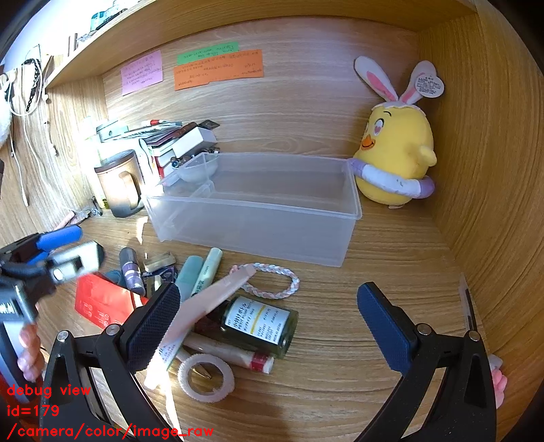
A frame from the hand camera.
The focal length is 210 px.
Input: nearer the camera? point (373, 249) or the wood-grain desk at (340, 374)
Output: It looks like the wood-grain desk at (340, 374) is nearer.
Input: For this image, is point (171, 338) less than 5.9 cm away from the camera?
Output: no
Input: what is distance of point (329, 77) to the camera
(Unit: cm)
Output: About 31.8 cm from the camera.
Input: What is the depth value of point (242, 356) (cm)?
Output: Its depth is about 13.9 cm.
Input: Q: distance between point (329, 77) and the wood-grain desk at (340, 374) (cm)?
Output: I get 44.9 cm.
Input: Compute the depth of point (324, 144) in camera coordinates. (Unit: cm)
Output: The depth is 40.5 cm.
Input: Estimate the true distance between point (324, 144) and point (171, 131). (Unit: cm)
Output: Just about 32.3 cm.
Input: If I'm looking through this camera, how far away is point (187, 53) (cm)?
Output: Point (187, 53) sits about 31.7 cm away.
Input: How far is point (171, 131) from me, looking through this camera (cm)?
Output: Roughly 37.9 cm from the viewpoint.
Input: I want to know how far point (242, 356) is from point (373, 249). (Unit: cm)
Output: The distance is about 20.0 cm.
